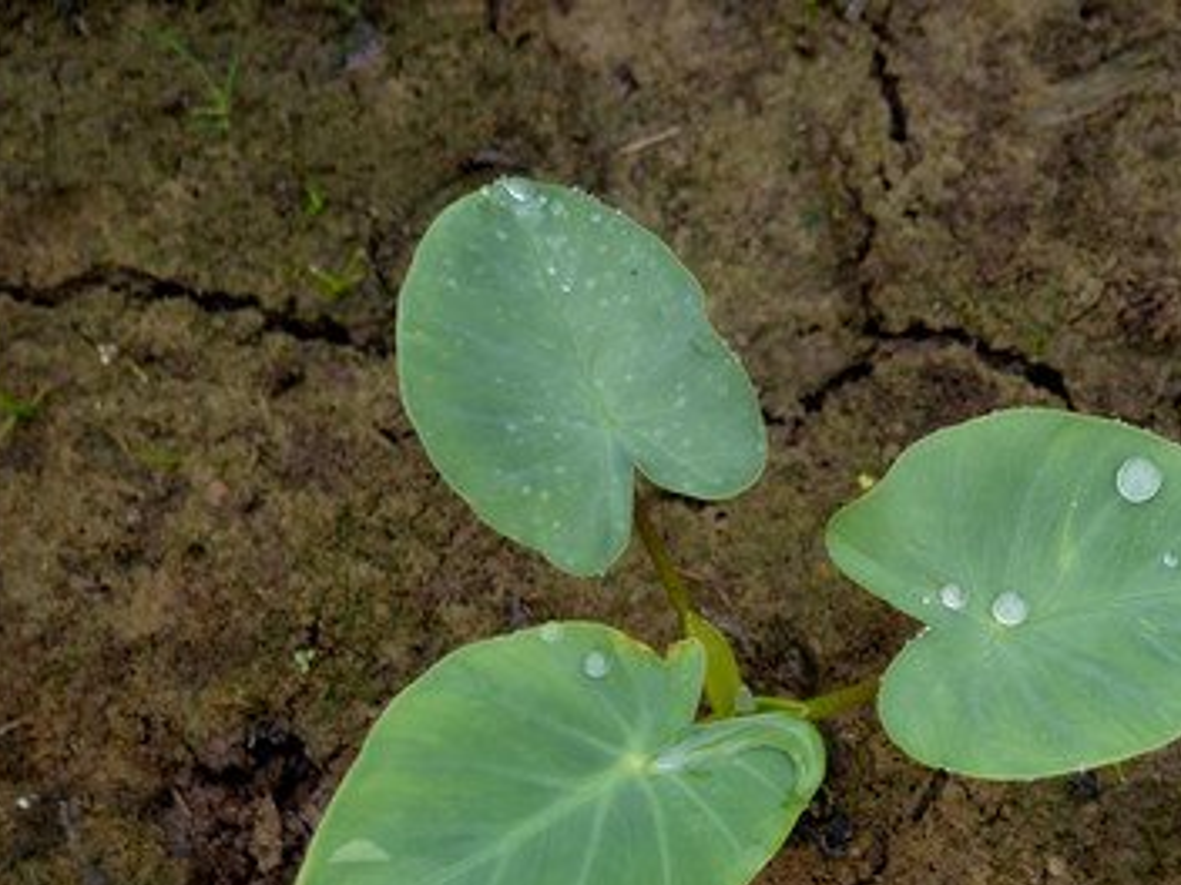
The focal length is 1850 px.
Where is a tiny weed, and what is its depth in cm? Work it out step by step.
Pixel: (213, 88)
Endpoints: (139, 25), (233, 122)
Size in the image = √((233 − 139)² + (122 − 25)²) = 135 px
Real size ≈ 2.6 cm
Depth = focal length × real size ÷ size in the image = 1850 × 2.6 ÷ 135 = 35.6 cm
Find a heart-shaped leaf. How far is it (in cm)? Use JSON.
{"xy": [545, 819], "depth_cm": 27.9}
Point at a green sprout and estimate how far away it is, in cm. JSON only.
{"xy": [679, 742], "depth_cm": 28.7}
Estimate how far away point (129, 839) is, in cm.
34.7
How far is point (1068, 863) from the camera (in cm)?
34.3
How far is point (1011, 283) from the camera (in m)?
0.353
